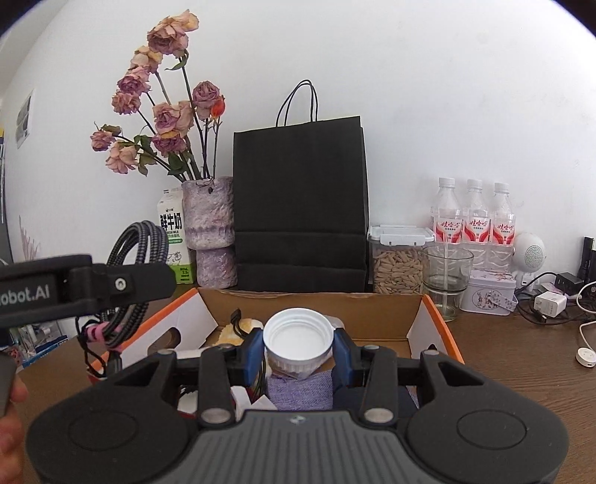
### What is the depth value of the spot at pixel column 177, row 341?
12.8 inches

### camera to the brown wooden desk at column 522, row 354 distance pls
10.9 inches

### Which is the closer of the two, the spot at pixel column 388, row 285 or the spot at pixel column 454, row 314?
The spot at pixel column 454, row 314

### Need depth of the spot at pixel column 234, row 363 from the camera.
3.6 inches

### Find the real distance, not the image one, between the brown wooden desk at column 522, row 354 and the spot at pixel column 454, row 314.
5.5 inches

